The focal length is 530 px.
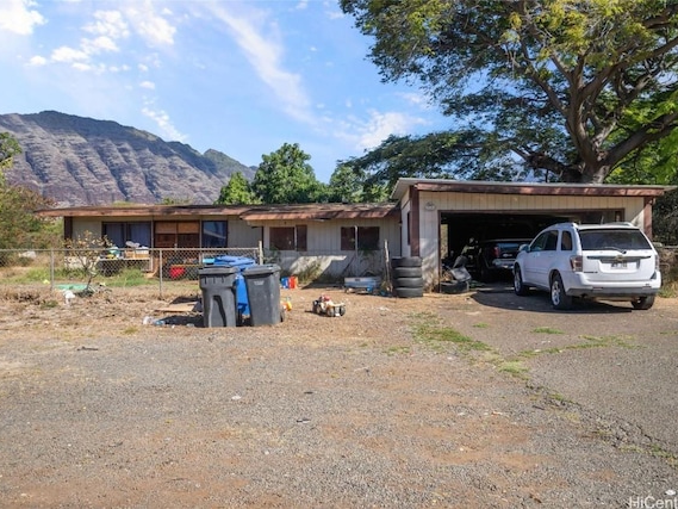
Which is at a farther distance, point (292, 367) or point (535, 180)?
point (535, 180)

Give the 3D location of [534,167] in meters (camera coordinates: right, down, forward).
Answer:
(9.02, -4.01, 24.33)

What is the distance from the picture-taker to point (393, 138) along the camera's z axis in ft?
84.5

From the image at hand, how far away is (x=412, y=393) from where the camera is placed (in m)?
5.50

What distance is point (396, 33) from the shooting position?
1824 cm

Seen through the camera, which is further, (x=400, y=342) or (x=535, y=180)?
(x=535, y=180)

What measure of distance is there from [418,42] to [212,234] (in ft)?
37.7

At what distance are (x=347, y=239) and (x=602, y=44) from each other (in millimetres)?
10566

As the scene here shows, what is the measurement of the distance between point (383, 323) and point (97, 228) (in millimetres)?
17081

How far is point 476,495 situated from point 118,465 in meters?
2.48

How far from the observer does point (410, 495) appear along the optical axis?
326cm

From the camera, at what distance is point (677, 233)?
21190 mm

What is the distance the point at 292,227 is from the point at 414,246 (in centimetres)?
660

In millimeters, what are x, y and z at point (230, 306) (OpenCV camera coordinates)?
(-2020, 978, 9901)

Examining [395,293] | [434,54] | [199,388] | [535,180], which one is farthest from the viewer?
[535,180]

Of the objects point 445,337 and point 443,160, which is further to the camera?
point 443,160

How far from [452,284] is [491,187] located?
2975mm

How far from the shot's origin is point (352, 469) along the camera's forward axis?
366 cm

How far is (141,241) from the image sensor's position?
23031 millimetres

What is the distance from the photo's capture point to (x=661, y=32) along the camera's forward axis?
18236mm

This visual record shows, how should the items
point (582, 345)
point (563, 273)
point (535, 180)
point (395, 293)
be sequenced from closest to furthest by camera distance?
point (582, 345)
point (563, 273)
point (395, 293)
point (535, 180)

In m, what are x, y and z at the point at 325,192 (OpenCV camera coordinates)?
(-0.91, -4.31, 36.89)

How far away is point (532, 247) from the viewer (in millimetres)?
13393
